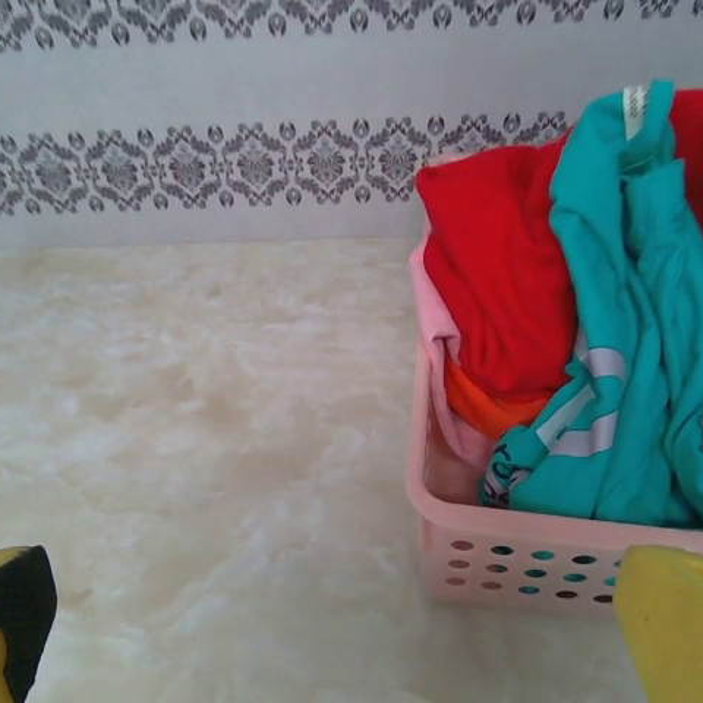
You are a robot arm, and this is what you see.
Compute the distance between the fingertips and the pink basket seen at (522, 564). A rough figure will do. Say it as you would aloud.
Fifteen centimetres.
